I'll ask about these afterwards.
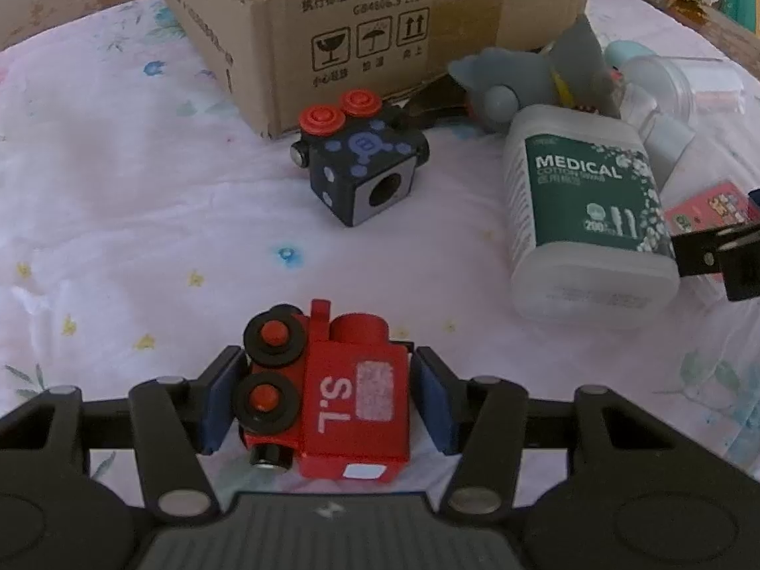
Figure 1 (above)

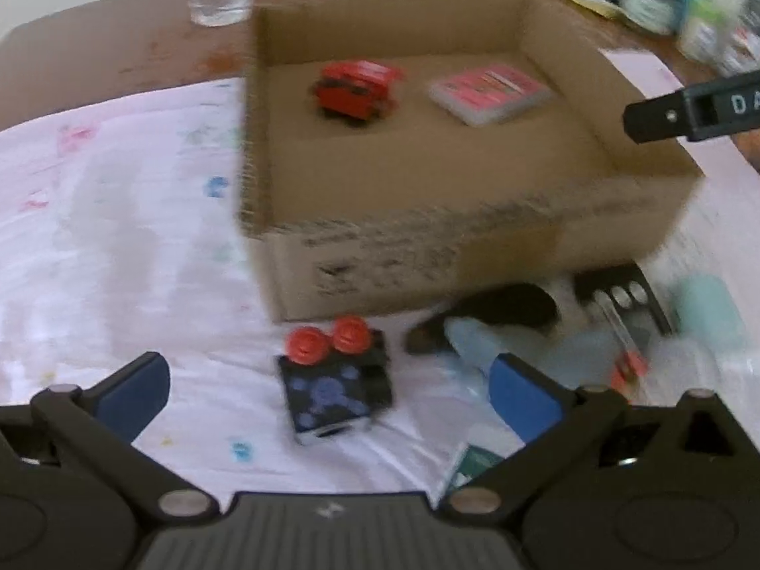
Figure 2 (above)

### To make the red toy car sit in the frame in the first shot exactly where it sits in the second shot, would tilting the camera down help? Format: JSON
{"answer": "yes"}

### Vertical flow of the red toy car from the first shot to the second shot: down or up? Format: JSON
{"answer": "up"}

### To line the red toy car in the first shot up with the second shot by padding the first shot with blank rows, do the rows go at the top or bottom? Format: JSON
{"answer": "bottom"}

